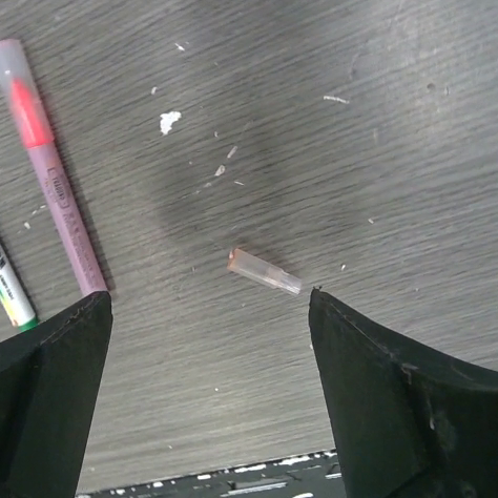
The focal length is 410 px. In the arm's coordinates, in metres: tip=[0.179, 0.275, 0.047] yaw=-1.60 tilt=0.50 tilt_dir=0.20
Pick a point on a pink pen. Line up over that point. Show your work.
Pink pen: at (6, 59)
Where the gripper would land: (219, 256)
Error right in the image ≈ -0.078 m
Error up in the image ≈ 0.081 m
Image right, in the arm's axes = (cos(yaw), sin(yaw)) = (cos(-1.60), sin(-1.60)) = (-0.029, -1.000)
Image up, in the arm's axes = (-sin(yaw), cos(yaw)) = (1.000, -0.029)
Move = error right · image right + error up · image up = -0.078 · (-0.029, -1.000) + 0.081 · (1.000, -0.029) = (0.083, 0.076) m
Goal = tip + move = (0.179, 0.275) + (0.083, 0.076) = (0.262, 0.351) m
Length of the move = √(0.083² + 0.076²) = 0.113 m
Lined up to begin with (within 0.02 m)? 0.113 ≥ 0.02, so no
